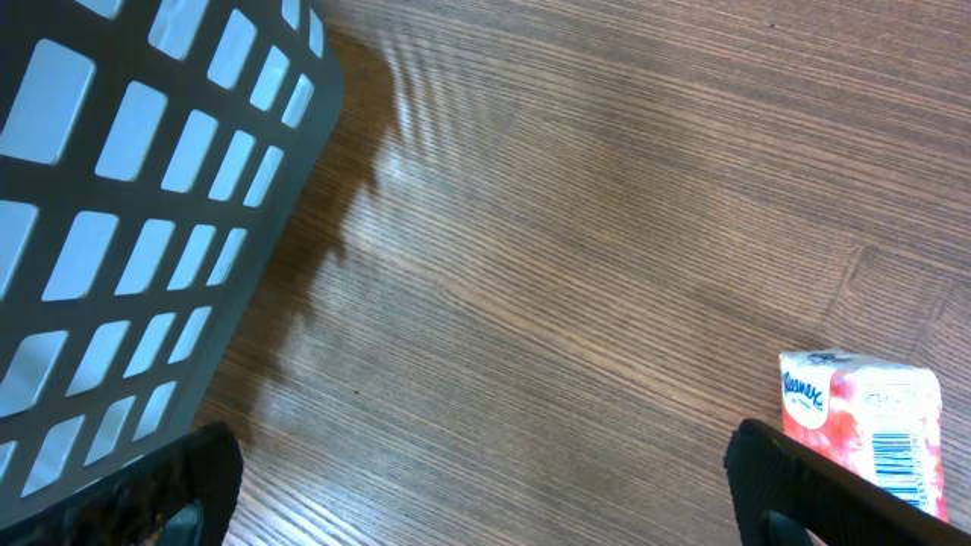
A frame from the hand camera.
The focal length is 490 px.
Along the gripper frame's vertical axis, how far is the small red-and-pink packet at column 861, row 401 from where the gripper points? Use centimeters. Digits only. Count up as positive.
-3.7
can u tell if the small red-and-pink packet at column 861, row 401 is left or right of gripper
right
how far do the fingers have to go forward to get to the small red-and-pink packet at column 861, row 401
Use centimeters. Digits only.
5.7
